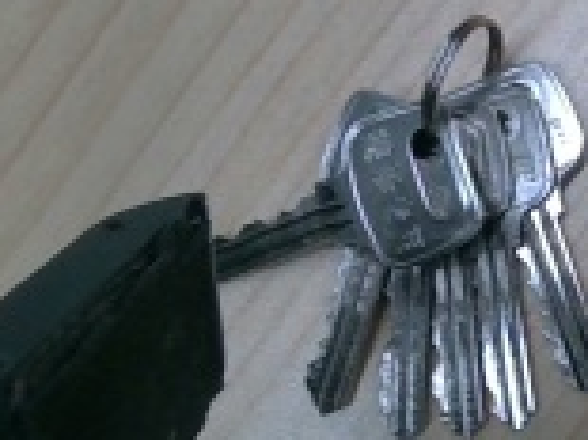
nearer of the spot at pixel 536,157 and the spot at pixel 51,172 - the spot at pixel 536,157
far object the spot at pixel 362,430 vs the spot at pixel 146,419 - the spot at pixel 362,430
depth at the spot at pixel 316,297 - 0.139 m
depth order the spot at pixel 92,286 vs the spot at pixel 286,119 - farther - the spot at pixel 286,119
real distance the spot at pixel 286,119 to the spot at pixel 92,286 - 0.072 m
